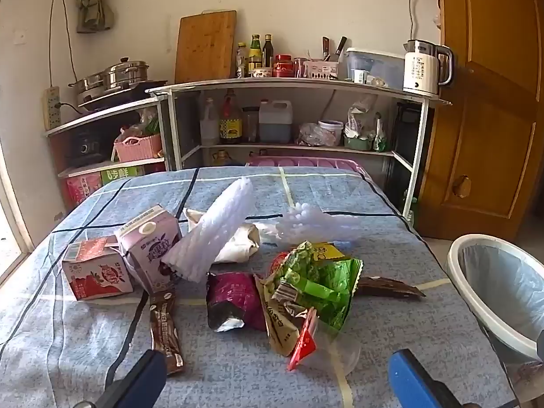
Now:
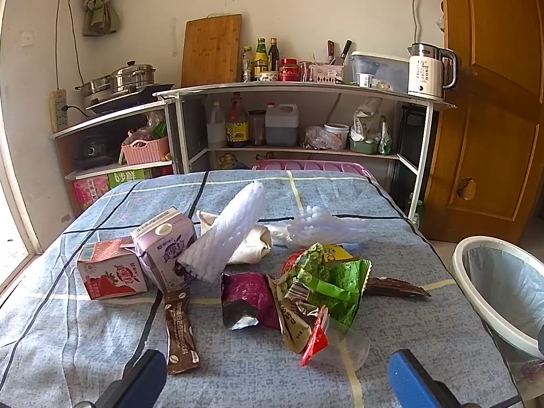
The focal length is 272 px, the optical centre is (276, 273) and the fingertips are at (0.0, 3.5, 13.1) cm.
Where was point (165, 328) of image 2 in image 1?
[149, 330]
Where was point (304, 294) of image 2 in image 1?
[291, 295]
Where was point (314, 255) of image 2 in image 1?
[302, 253]
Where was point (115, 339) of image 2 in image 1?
[100, 341]
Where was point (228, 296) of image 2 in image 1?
[213, 297]
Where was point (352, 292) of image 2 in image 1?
[342, 292]
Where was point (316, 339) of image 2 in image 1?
[303, 343]
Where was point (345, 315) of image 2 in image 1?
[334, 317]
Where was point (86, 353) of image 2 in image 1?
[71, 356]
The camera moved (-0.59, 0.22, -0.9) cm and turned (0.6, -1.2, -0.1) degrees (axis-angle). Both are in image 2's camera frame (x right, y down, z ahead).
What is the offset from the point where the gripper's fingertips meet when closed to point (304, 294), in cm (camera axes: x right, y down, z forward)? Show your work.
Same point in image 1: (291, 295)
Lens distortion: small
Without the rotation = (291, 295) rotated by (-0.6, 1.2, 0.1) degrees = (297, 298)
Parallax in x = 297 − 304 = -7 px, too small to triangulate
Depth ≈ 21.3 cm
Right of the camera = (x − centre x) × depth / focal length = (304 − 276) × 21.3 / 272 = 2.2 cm
Down from the camera = (y − centre y) × depth / focal length = (294 − 273) × 21.3 / 272 = 1.6 cm
From the fingertips = (right, down, depth) − fingertips = (2.2, 1.6, 21.3) − (0.0, 3.5, 13.1) = (2.2, -1.9, 8.2) cm
Would the fingertips close on that exact spot? no
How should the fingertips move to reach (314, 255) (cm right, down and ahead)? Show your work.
Same point in image 1: (302, 253)
Lens distortion: small
Without the rotation = (302, 253) rotated by (-0.6, 1.2, 0.1) degrees = (308, 256)
Parallax in x = 308 − 314 = -6 px, too small to triangulate
Depth ≈ 22.0 cm
Right of the camera = (x − centre x) × depth / focal length = (314 − 276) × 22.0 / 272 = 3.1 cm
Down from the camera = (y − centre y) × depth / focal length = (255 − 273) × 22.0 / 272 = -1.5 cm
From the fingertips = (right, down, depth) − fingertips = (3.1, -1.5, 22.0) − (0.0, 3.5, 13.1) = (3.1, -5.0, 8.9) cm
Would the fingertips close on that exact spot? no
